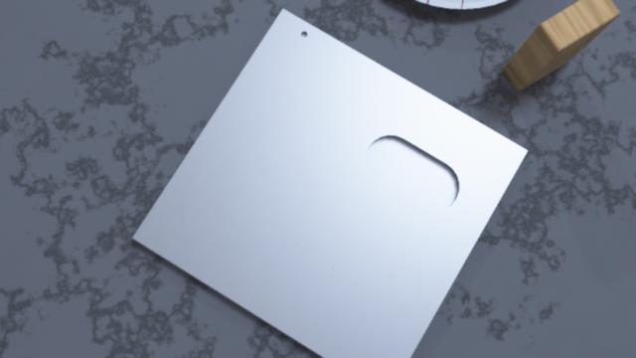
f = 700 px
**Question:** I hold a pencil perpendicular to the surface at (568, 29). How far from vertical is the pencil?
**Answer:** 0°

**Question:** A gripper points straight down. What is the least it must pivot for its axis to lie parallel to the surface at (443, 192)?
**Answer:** 90°

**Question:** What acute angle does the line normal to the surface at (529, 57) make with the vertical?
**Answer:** 90°

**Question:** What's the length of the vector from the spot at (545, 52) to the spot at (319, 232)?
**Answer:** 7 inches

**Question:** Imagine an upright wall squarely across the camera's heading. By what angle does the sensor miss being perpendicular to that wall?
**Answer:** 10°

